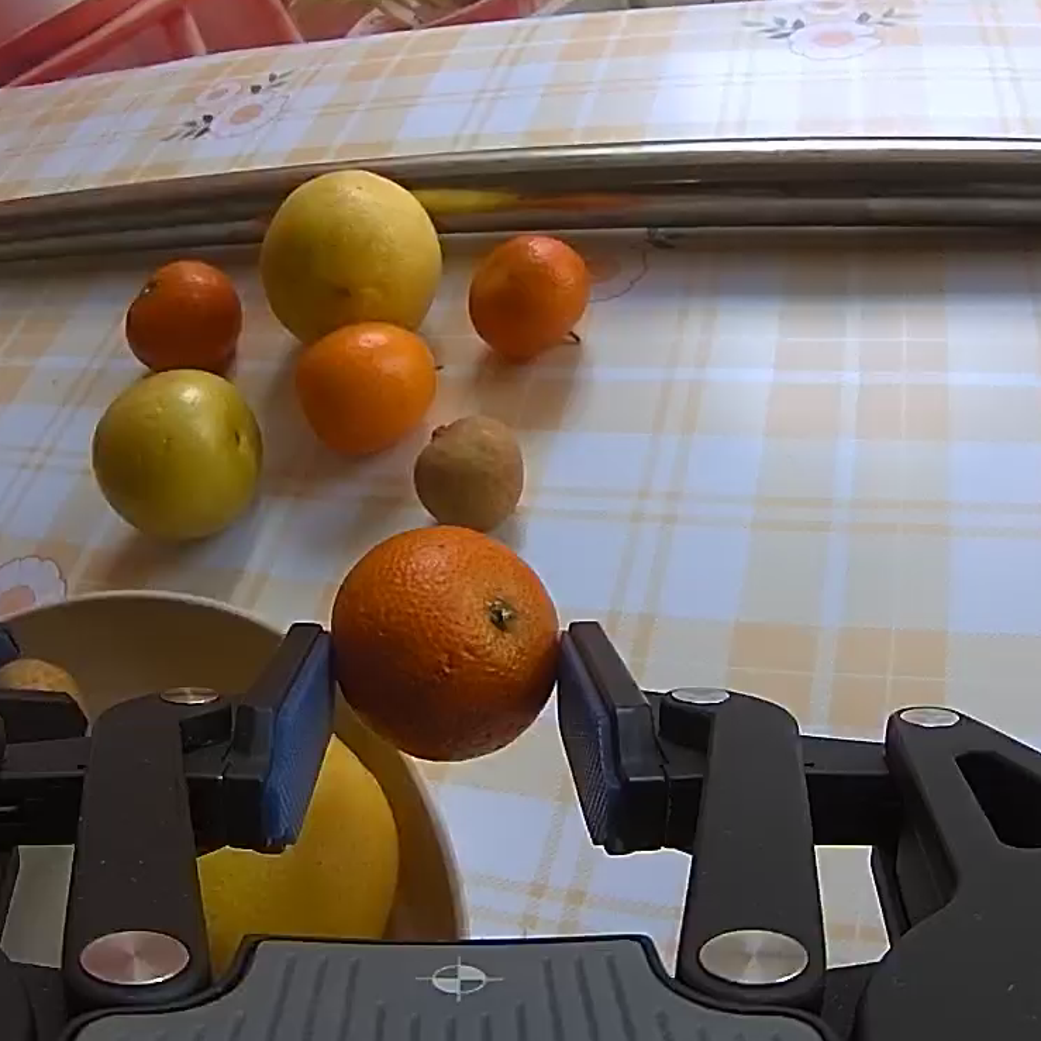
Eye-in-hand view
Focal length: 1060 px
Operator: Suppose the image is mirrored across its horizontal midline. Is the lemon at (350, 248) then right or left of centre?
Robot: left
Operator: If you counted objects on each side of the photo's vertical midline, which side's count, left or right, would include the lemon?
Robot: left
